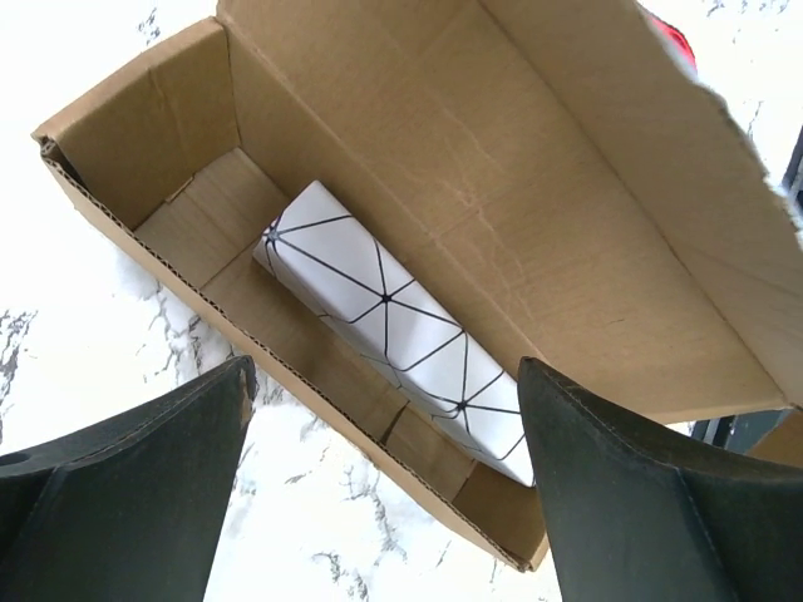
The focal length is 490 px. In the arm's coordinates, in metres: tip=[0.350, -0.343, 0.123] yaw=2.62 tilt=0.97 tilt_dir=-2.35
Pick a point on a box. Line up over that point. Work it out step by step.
Box: pixel (572, 195)
Spot straight below the gripper: (321, 354)
Offset right in the image ≈ 0.044 m
Offset up in the image ≈ 0.048 m
Image right, in the arm's axes = (cos(yaw), sin(yaw)) = (cos(2.62), sin(2.62)) = (-0.867, 0.498)
Image up, in the arm's axes = (-sin(yaw), cos(yaw)) = (-0.498, -0.867)
Move = offset right × image right + offset up × image up = 0.044 × (-0.867, 0.498) + 0.048 × (-0.498, -0.867) = (-0.062, -0.020) m
New position = tip + move = (0.350, -0.343) + (-0.062, -0.020) = (0.288, -0.363) m
Length of the move = √((-0.062)² + (-0.020)²) = 0.065 m
Lined up before moving (within 0.02 m)? 0.065 ≥ 0.02, so no
